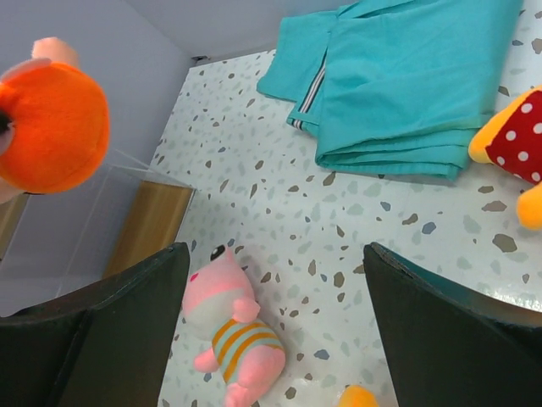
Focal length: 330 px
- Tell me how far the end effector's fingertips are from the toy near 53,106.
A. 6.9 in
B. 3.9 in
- A.
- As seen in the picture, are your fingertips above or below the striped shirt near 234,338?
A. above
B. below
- A.
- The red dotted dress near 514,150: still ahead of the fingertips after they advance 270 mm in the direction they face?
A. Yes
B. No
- B.
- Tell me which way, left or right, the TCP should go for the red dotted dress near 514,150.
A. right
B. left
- A.
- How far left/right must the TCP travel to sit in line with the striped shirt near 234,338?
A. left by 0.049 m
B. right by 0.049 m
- A.
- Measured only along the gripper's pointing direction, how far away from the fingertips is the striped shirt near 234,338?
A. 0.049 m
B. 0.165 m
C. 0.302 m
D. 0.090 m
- A.
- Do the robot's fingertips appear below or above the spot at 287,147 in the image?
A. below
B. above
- A.
